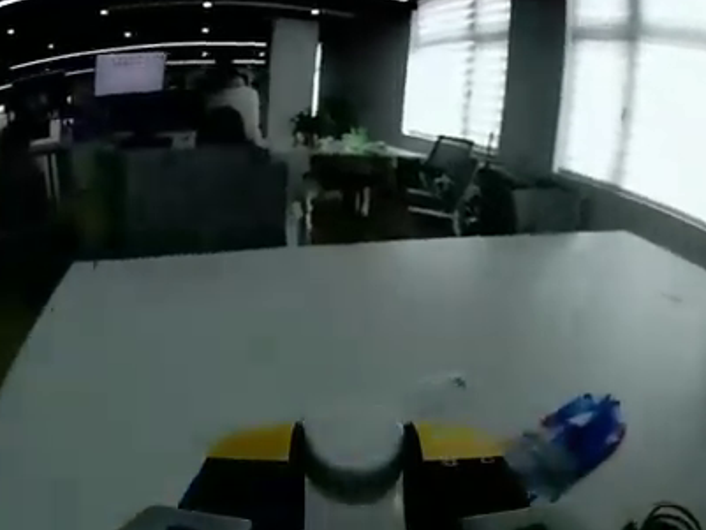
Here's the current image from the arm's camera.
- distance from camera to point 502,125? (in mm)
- About 2727 mm
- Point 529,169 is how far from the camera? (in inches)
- About 100.0 in
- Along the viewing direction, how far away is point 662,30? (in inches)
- About 50.7 in
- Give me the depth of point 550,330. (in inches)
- About 24.4 in
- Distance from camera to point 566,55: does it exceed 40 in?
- Yes
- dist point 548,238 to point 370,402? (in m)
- About 0.929 m
